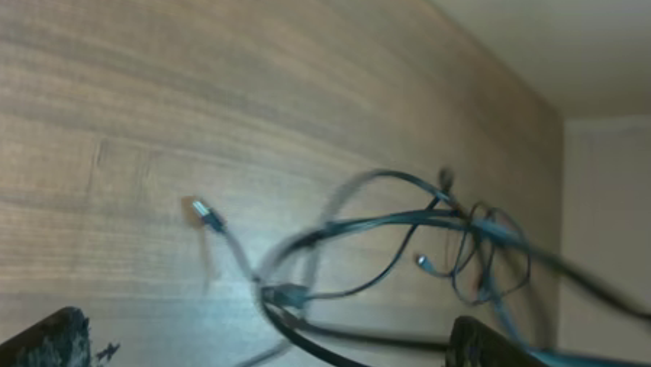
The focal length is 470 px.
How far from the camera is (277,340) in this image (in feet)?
1.351

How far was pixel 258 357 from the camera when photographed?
1.299ft

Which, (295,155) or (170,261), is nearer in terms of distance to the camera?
(170,261)

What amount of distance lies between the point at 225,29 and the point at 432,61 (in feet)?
1.085

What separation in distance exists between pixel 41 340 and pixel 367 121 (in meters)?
0.459

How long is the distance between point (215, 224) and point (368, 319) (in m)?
0.227

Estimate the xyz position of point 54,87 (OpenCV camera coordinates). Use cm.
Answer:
(-16.7, -5.9, 27.2)

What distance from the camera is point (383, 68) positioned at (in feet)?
1.761

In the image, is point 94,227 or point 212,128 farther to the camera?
point 212,128

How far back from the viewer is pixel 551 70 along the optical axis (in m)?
0.798

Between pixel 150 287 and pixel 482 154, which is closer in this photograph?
pixel 150 287

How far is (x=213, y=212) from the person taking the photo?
0.362 metres

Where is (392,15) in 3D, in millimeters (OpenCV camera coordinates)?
(76, -196, 551)

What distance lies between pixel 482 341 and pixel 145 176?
0.280 meters

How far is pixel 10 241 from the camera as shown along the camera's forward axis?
254 millimetres

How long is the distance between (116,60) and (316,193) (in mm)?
219

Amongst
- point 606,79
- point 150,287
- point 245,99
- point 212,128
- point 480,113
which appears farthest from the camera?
point 606,79

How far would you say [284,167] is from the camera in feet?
1.376

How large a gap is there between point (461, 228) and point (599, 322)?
48.0 centimetres

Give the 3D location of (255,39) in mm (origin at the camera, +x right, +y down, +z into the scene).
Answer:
(-60, -123, 395)

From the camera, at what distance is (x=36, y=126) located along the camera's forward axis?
0.265 metres

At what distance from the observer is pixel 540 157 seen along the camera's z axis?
0.907 m

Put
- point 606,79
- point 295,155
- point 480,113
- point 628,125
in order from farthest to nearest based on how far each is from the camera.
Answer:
point 628,125
point 606,79
point 480,113
point 295,155
